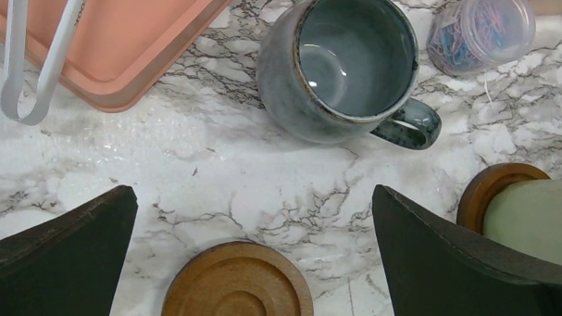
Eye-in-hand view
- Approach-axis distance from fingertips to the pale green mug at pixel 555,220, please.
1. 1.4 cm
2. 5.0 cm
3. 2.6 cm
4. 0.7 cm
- 2. 5.0 cm
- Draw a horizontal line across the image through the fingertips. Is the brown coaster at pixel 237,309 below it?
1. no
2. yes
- 2. yes
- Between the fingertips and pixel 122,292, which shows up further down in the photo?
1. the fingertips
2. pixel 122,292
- 2. pixel 122,292
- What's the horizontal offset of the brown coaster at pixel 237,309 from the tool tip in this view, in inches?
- 0.7 in to the left
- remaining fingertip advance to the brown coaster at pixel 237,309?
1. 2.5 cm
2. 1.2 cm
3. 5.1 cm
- 2. 1.2 cm
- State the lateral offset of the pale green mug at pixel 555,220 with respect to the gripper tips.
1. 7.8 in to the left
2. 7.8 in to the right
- 2. 7.8 in to the right
